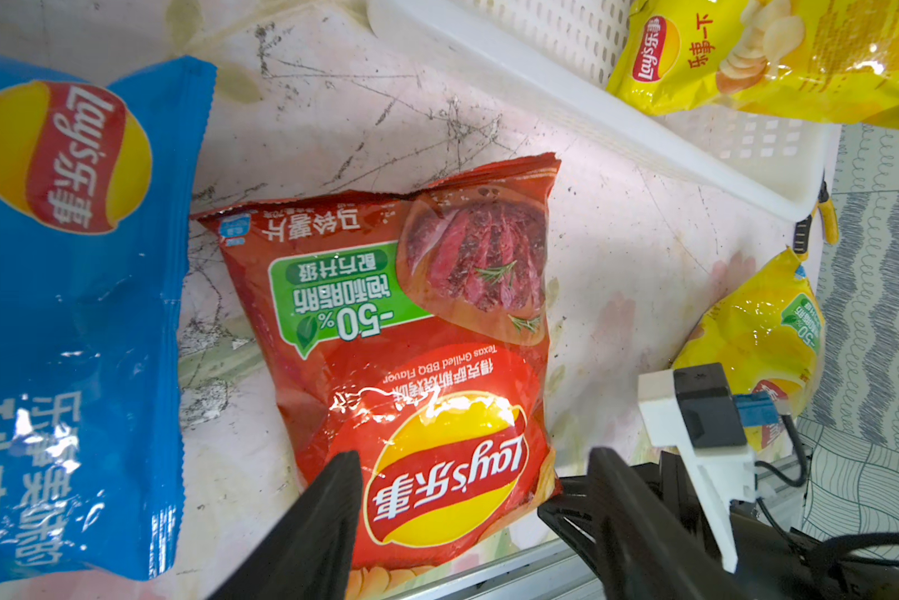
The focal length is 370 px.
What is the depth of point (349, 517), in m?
0.090
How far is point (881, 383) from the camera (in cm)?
54.4
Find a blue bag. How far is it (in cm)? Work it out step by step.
Pixel: (52, 310)
Opposite edges: (81, 83), (81, 569)
Size in pixels = 569 − 83 = 486 px
Actual size ≈ 13.8 cm
Depth = focal length × actual size ÷ size in pixels = 370 × 13.8 ÷ 486 = 10.5 cm
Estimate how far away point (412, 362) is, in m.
0.165
